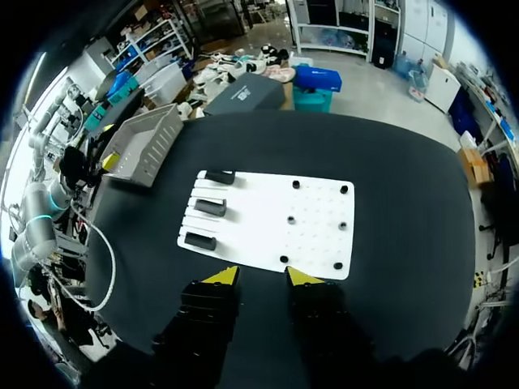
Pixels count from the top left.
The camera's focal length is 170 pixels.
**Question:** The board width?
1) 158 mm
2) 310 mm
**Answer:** 1

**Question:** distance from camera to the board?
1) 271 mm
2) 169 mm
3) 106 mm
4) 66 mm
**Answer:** 1

